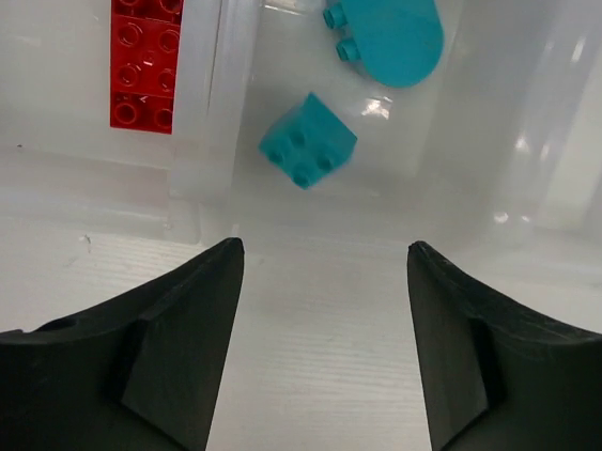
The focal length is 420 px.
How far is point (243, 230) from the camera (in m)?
0.227
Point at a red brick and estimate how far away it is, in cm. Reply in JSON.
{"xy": [144, 50], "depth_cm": 17.1}
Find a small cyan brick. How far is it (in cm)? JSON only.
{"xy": [308, 139], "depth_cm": 18.6}
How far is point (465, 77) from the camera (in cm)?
21.6
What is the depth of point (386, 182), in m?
0.230
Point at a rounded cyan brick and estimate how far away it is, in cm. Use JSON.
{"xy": [390, 9], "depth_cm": 17.0}
